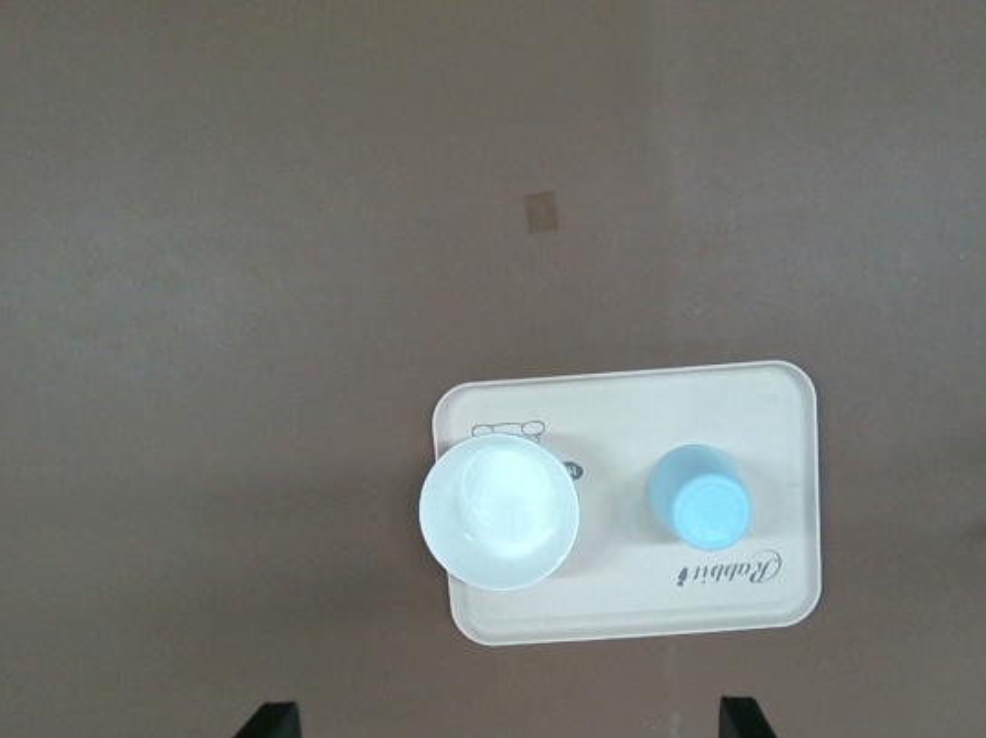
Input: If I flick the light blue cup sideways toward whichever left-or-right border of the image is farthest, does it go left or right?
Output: left
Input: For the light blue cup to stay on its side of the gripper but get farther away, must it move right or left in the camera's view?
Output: right
